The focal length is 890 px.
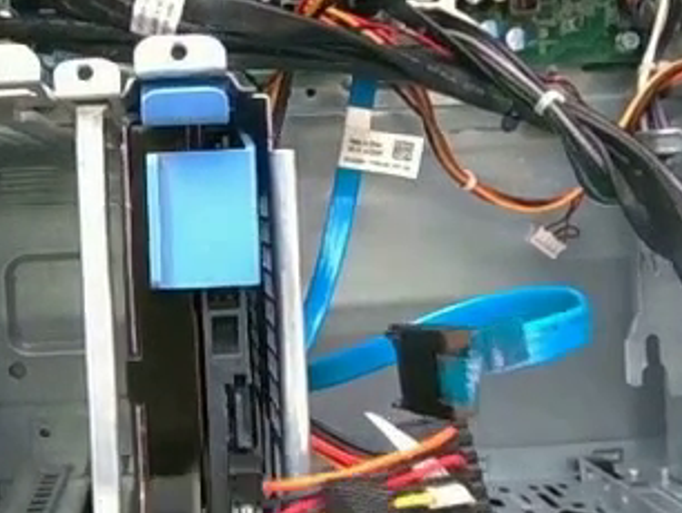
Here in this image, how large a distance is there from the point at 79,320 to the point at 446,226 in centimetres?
13.9

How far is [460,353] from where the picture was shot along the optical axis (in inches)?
8.24

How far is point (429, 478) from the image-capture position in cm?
18.9

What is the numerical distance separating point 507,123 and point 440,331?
8.4cm

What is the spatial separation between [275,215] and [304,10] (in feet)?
0.300

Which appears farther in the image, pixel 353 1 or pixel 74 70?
pixel 353 1

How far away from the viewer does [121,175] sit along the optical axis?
167 millimetres

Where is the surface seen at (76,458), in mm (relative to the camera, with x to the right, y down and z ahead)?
(-94, 72, 313)

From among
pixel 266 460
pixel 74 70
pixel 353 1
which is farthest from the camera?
pixel 353 1

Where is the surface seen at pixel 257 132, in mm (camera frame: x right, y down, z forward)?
(-17, -25, 180)

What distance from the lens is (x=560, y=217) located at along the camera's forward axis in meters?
0.341

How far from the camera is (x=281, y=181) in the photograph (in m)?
0.179

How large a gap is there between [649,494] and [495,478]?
5.1 centimetres

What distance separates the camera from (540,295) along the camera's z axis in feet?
0.707

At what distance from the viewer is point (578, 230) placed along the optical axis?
337 mm

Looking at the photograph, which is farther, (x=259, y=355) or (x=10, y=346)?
(x=10, y=346)

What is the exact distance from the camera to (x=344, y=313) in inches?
13.14

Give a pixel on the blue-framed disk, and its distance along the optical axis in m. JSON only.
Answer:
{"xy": [217, 304], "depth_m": 0.173}
